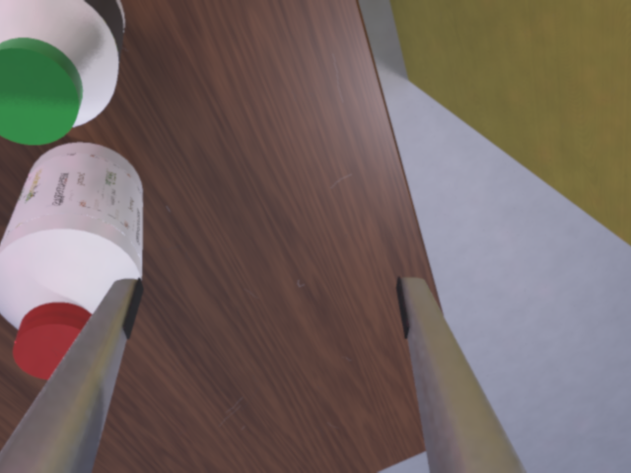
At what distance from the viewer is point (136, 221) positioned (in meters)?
0.265

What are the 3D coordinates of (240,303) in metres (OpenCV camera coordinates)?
(-0.055, 0.049, 0.382)

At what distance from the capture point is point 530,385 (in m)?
2.085

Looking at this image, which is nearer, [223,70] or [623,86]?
[223,70]

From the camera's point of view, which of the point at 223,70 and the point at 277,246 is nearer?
the point at 223,70

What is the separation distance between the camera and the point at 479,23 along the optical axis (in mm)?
805

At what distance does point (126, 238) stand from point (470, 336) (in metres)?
1.734

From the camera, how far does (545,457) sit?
2439mm

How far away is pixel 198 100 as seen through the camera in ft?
0.965

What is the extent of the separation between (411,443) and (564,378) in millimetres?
1837

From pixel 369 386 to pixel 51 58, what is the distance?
39.3 cm

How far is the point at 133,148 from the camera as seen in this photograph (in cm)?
29.9

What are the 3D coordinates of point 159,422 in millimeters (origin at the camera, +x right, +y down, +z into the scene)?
(-129, 153, 429)

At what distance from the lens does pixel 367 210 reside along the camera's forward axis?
1.204 feet

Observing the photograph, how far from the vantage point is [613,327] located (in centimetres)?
201.1

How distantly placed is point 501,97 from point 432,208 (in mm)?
648
